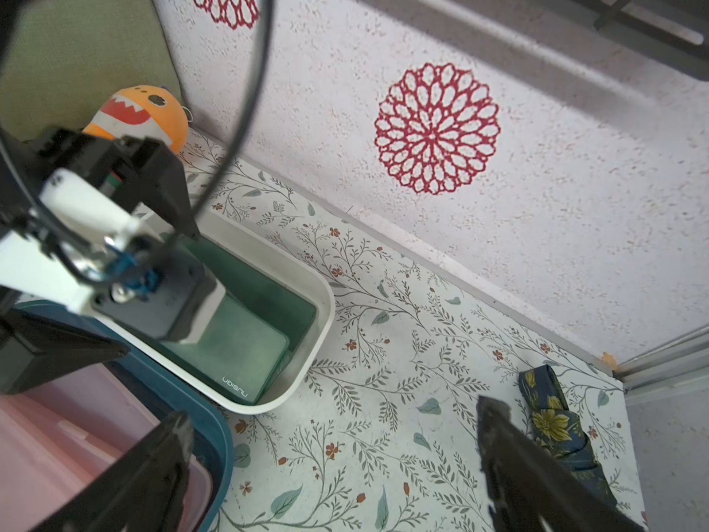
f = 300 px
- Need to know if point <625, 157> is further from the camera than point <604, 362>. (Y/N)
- N
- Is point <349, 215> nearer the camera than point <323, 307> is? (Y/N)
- N
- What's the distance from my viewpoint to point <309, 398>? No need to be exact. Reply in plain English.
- The depth is 0.34 m.
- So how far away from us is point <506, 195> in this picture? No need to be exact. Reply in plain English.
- Looks like 0.44 m.
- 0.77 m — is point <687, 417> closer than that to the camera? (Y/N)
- Y
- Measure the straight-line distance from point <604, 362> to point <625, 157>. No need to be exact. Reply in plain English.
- Straight line: 0.33 m.
